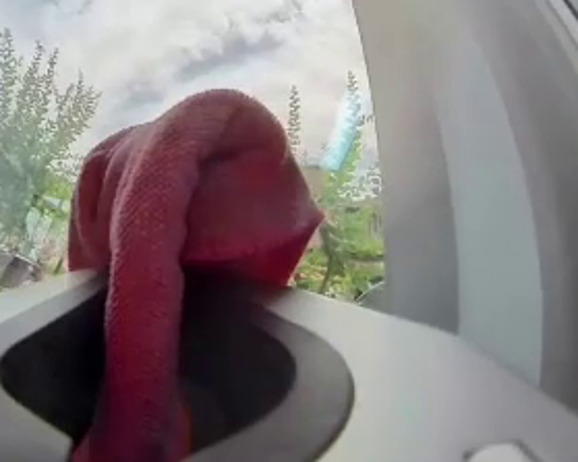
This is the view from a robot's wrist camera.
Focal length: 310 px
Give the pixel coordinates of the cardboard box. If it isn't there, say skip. skip
Give me the direct distance from pixel (429, 131) to pixel (396, 139). (Unit: centimetres) No need to be exact. Tell me briefly. Looks like 22 cm.
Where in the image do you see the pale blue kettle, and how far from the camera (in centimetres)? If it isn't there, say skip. skip
Given 17 cm, is pixel (141, 307) nearer the camera than that? (Y/N) Y
is the red cloth seen at (164, 278) nearer to camera compared to pixel (450, 156)
(Y/N)
If it isn't there, say skip. Y
